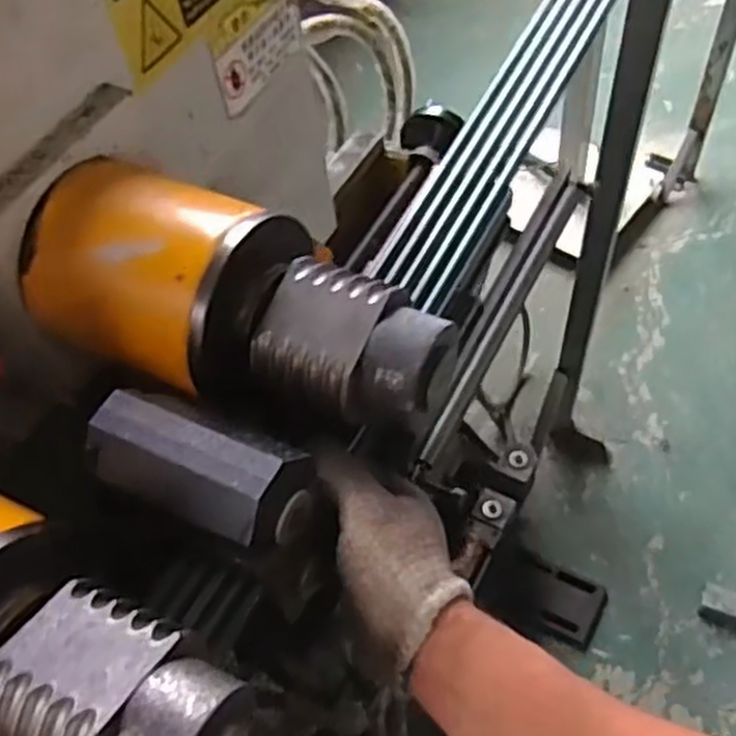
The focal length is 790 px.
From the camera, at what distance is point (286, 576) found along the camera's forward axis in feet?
1.532

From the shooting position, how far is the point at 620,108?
1110 mm

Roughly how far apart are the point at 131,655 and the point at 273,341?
0.190 metres

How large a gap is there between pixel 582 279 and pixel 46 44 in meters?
1.033

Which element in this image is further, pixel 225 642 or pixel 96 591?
pixel 225 642

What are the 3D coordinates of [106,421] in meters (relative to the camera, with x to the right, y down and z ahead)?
(-0.137, 0.032, 0.431)

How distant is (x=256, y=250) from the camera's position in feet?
1.573

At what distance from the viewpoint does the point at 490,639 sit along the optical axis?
0.405 meters

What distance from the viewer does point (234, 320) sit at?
470 mm

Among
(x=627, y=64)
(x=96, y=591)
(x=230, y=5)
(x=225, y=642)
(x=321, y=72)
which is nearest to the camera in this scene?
(x=96, y=591)

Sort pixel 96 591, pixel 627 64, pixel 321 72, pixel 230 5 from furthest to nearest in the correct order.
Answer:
pixel 321 72 → pixel 627 64 → pixel 230 5 → pixel 96 591

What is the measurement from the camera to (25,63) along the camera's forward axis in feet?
1.653

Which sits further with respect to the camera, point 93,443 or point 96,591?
point 93,443

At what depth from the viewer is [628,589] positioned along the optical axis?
1539 mm

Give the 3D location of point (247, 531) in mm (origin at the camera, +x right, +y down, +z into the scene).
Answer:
(-59, 85, 399)

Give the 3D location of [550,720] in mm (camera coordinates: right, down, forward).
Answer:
(95, 183, 385)

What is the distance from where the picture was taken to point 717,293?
6.605 ft

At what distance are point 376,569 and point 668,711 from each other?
122.9cm

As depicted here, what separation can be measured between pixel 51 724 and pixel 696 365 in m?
1.805

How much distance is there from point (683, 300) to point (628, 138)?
961mm

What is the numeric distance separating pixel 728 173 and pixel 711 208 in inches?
5.82

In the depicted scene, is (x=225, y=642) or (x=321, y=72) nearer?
(x=225, y=642)

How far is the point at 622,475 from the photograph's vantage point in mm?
1683
